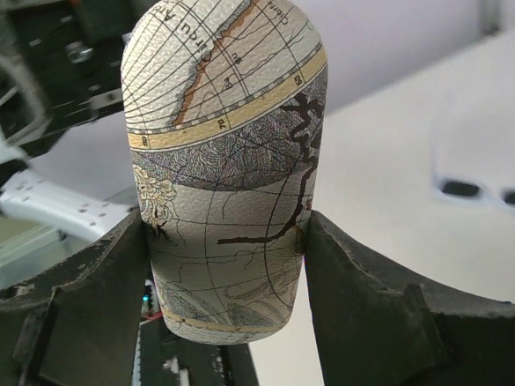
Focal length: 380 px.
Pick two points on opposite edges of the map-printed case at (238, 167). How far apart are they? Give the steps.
Real size ≈ 5.8 cm
Endpoints: (133, 167), (317, 167)
Apparent size = 317 − 133 = 184 px
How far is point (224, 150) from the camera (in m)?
0.11
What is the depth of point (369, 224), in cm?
55.1
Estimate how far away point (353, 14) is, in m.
0.73
